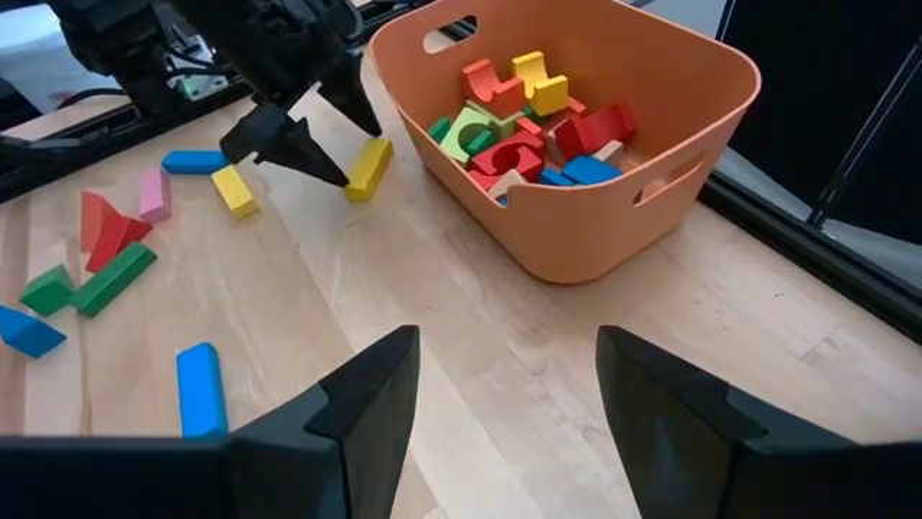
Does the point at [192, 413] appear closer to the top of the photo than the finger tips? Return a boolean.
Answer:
false
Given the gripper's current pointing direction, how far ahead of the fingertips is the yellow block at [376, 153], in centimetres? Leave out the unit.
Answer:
37.6
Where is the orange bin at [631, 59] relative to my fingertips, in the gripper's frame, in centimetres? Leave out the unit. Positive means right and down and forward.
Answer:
12.6, -7.6, 31.8
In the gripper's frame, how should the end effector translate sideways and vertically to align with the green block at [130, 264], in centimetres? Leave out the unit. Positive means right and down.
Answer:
-31.3, 9.4
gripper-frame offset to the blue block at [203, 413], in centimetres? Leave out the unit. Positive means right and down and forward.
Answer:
-18.9, 15.2, 16.4
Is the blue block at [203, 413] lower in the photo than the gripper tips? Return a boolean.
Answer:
true
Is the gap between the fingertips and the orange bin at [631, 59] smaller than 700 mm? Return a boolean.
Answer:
true
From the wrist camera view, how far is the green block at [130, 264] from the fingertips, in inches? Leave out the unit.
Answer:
17.3
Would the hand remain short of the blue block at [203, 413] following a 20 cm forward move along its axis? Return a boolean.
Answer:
false
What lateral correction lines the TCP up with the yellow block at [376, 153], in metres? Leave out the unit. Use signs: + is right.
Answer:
-0.098
